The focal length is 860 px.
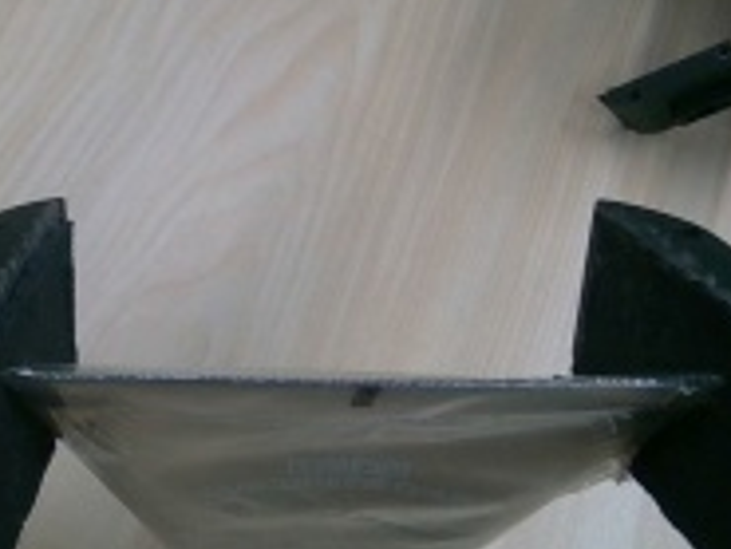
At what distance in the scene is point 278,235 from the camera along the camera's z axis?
26.1 cm

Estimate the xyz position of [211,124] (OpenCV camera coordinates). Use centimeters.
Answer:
(-5.0, -4.9, 27.3)

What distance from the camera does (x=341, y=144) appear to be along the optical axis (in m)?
0.278

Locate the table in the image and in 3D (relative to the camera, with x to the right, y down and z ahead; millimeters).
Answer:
(246,25), at (-41, -87, 291)

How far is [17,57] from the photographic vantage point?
272 millimetres

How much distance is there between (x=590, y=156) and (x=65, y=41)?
18.0 cm

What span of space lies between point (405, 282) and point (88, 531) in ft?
0.370

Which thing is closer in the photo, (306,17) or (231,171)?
(231,171)

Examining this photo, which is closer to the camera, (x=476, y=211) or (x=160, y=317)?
(x=160, y=317)

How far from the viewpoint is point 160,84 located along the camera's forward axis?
0.904 ft

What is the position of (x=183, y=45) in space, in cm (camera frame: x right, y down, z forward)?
(-6.2, -7.9, 28.4)

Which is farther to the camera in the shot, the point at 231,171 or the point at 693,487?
the point at 231,171

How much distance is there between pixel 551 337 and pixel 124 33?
170 millimetres

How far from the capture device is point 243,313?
249mm

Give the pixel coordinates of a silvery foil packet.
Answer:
(333,471)

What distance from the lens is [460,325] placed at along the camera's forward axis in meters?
0.259

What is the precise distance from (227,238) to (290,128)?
0.045 meters

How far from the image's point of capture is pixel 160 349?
24.1 centimetres

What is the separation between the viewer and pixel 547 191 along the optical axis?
0.282 meters
